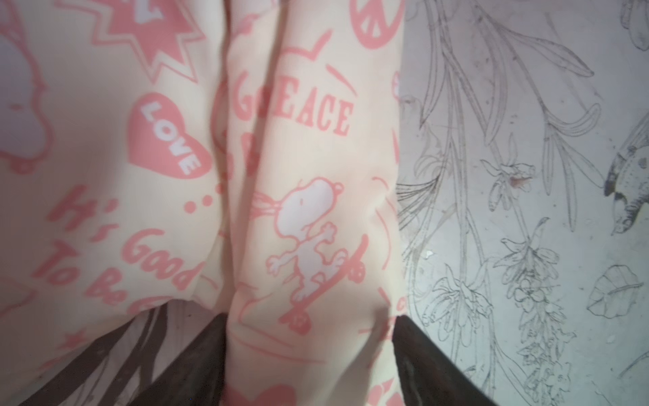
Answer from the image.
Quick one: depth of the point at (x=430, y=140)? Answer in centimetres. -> 13.1 centimetres
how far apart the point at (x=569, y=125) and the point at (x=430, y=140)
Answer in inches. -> 4.0 inches
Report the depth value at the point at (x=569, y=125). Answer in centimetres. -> 14.9 centimetres
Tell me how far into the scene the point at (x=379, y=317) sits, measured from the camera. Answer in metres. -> 0.096 metres
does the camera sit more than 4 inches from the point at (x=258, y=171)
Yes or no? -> no
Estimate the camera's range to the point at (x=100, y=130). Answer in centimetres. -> 7.1 centimetres
